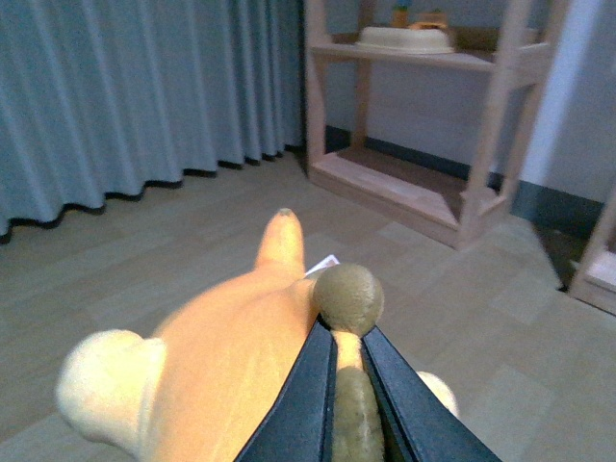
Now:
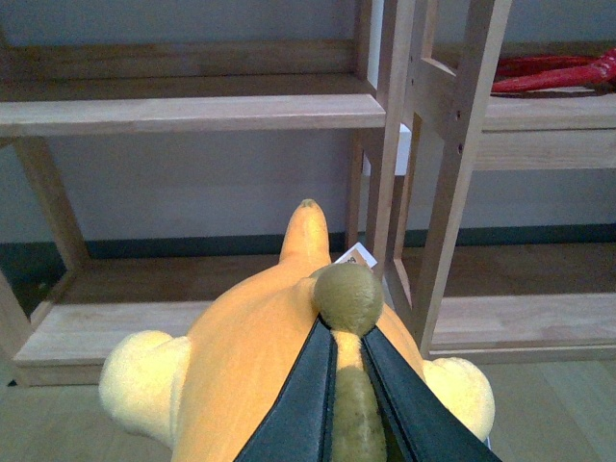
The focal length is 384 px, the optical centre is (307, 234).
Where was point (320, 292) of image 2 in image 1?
moved
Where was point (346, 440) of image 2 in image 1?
moved
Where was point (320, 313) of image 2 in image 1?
on the gripper
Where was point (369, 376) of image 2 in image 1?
on the gripper
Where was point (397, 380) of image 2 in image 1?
on the gripper
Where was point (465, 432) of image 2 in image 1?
on the gripper
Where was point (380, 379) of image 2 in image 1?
on the gripper
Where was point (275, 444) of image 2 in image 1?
on the gripper
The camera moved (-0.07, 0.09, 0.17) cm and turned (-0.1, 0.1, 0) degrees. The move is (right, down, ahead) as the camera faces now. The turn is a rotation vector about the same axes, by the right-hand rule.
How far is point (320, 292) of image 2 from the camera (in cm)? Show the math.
In image 1: it moved, so can't triangulate
Depth ≈ 9.5 cm
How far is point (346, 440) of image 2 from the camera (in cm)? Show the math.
In image 1: it moved, so can't triangulate
Depth ≈ 7.2 cm
